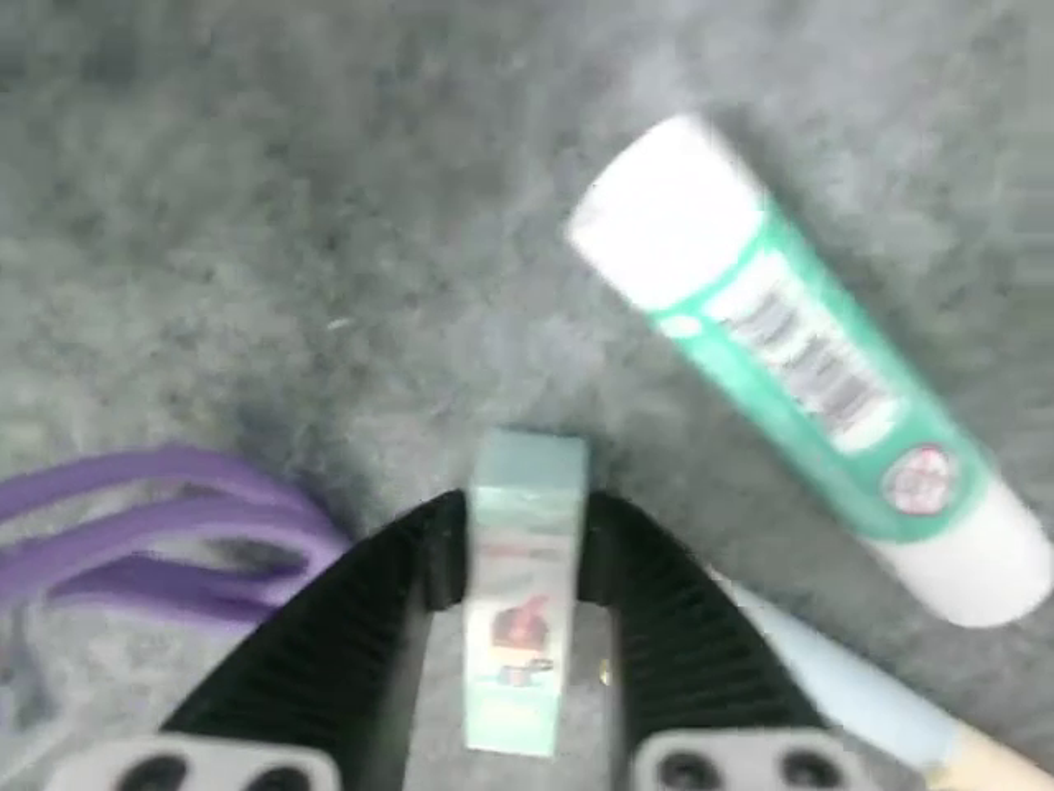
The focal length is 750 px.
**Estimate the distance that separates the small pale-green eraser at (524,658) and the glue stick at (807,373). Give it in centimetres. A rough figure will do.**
roughly 7 centimetres

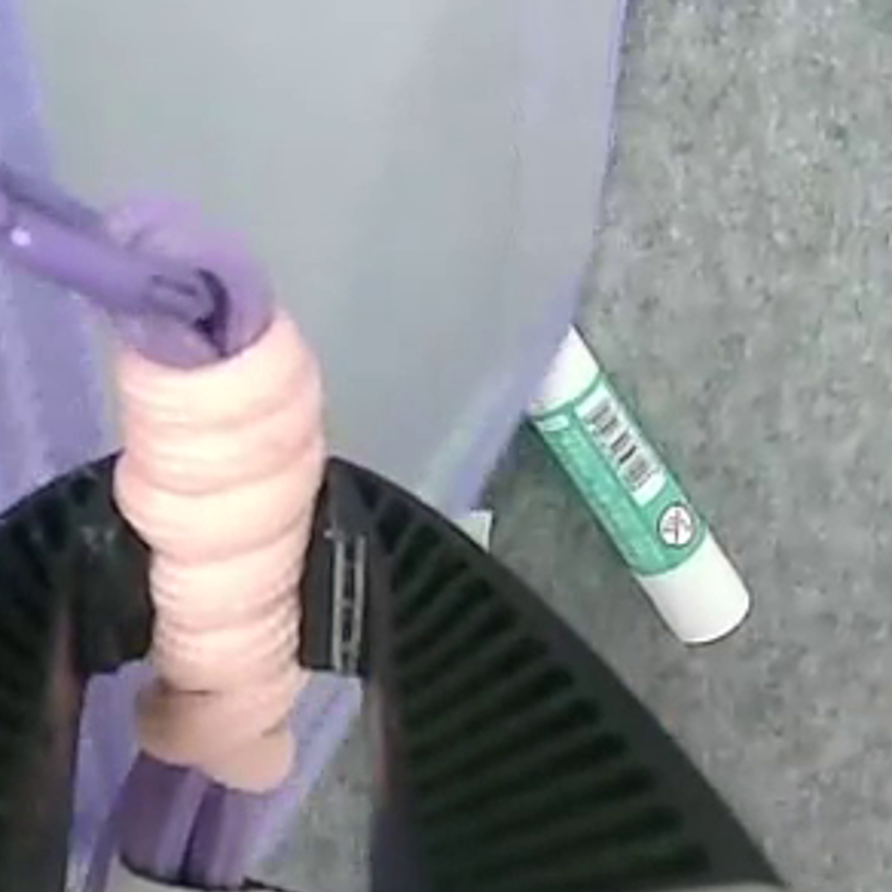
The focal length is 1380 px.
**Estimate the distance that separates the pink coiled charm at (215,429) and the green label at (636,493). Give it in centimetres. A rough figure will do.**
roughly 22 centimetres

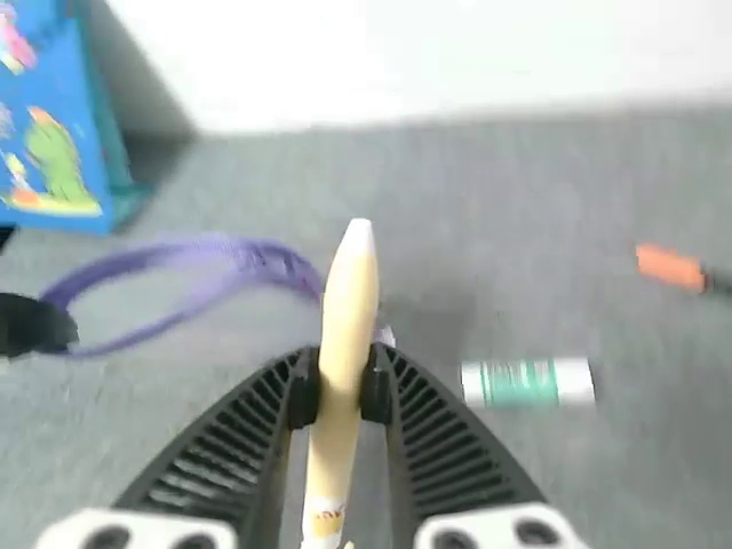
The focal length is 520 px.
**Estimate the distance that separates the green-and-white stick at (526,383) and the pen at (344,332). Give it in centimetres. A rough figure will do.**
roughly 27 centimetres

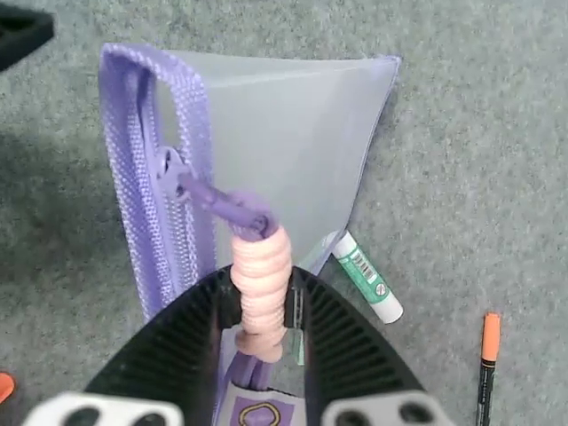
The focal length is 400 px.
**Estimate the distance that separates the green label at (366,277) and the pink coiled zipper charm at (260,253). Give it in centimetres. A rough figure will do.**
roughly 22 centimetres

